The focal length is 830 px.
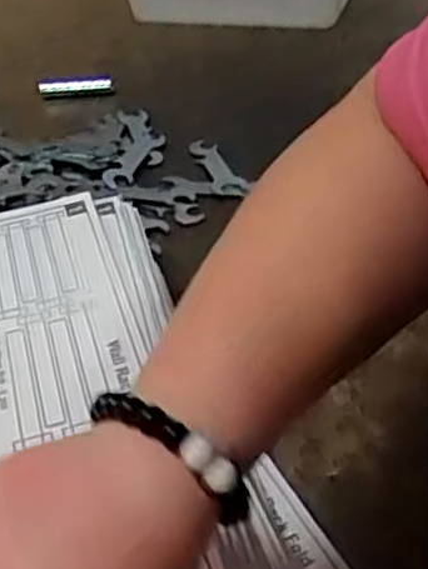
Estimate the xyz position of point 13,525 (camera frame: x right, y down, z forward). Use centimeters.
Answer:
(-6.1, 7.3, 25.9)

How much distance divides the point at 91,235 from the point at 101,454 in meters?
0.283

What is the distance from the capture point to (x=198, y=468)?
270 mm

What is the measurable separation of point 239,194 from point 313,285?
38.3 centimetres

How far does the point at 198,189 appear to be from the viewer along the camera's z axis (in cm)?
68.9

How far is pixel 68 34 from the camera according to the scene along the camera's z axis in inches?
38.97

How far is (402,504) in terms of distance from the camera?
45.2 centimetres

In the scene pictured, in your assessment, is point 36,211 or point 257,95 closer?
point 36,211

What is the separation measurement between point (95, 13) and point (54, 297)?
2.177 ft

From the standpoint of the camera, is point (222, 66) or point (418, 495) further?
point (222, 66)

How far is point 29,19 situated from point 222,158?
1.569 feet

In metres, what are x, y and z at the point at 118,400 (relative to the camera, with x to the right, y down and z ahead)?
(-0.033, 0.039, 0.287)

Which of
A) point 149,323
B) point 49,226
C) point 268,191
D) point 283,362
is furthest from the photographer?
point 49,226

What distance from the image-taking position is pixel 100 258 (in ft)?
1.712

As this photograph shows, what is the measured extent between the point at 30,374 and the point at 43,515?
7.41 inches

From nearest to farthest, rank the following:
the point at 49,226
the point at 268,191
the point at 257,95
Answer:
the point at 268,191 → the point at 49,226 → the point at 257,95

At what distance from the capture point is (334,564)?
422 millimetres

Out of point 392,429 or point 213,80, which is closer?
point 392,429

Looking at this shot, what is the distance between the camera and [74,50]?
0.956 meters

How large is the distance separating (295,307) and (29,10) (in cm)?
89.8

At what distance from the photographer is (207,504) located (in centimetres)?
27.2

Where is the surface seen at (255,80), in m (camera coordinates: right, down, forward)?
(0.044, -0.213, 0.856)

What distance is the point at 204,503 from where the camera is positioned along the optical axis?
0.272 metres
